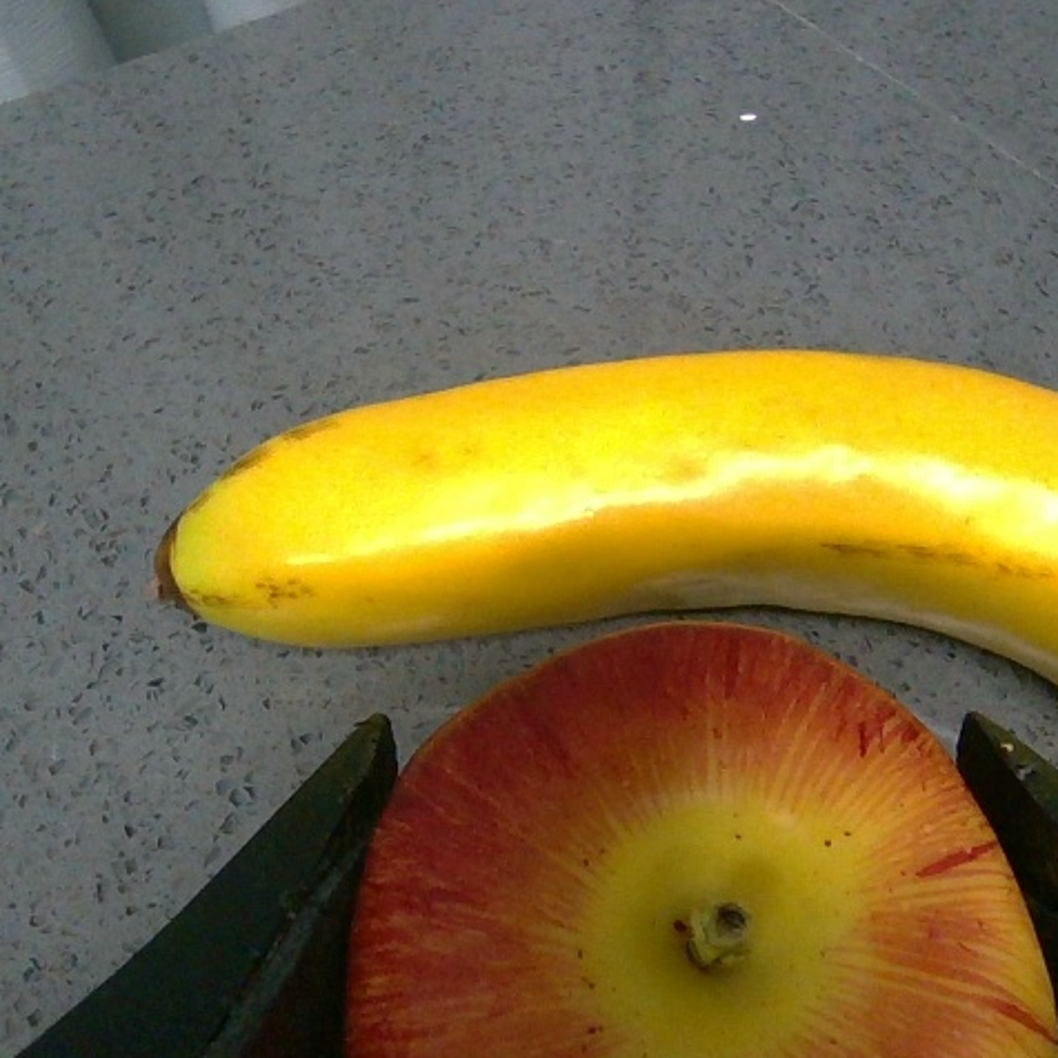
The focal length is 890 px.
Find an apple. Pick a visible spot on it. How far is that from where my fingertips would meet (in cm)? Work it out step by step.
Where the fingertips would meet: pixel (657, 733), depth ≈ 10.2 cm
Apple: pixel (699, 876), depth ≈ 7.1 cm
Forward = object depth − fingertip depth = 7.1 − 10.2 = -3.1 cm
Right of the fingertips ≈ 0.1 cm
Down from the fingertips ≈ 0.5 cm
Total distance = √(forward² + right² + down²) = √((-3.1)² + 0.1² + 0.5²) = 3.1 cm
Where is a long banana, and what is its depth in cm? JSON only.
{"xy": [759, 501], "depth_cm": 12.9}
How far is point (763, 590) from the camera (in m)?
0.14
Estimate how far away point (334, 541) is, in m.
0.13
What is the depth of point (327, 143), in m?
0.23
